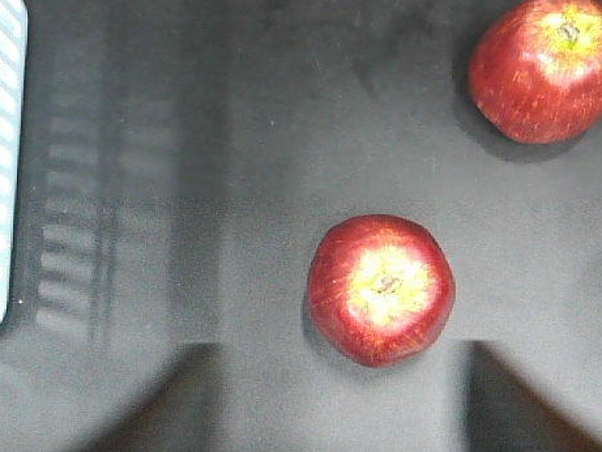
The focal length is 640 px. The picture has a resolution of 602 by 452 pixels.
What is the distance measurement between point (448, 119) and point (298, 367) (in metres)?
0.169

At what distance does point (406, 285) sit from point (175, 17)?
0.241 m

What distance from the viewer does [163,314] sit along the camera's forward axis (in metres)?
0.374

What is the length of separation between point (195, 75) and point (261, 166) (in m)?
0.074

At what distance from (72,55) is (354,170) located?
0.194 m

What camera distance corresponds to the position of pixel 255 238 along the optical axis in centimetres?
37.9

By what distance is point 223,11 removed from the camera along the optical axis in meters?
0.416

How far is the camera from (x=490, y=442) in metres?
0.104

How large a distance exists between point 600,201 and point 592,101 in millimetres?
74

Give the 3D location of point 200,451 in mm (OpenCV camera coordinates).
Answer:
(-17, 38, 112)

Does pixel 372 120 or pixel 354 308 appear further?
pixel 372 120

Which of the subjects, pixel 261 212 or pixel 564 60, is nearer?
pixel 564 60

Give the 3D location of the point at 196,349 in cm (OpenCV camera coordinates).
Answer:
(-1.9, 2.3, 12.2)

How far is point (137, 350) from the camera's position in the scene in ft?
1.217

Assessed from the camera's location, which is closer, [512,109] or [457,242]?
[512,109]

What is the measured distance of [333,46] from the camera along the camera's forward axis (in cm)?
40.1

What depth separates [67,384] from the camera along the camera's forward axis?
1.218ft

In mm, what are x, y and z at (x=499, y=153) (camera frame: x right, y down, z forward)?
(116, -42, 374)

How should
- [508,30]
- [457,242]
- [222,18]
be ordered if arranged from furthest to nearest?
[222,18] > [457,242] > [508,30]

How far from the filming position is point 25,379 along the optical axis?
0.375m

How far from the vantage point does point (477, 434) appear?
0.111m

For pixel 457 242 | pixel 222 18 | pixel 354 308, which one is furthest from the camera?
pixel 222 18

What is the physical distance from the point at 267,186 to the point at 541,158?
16.1cm
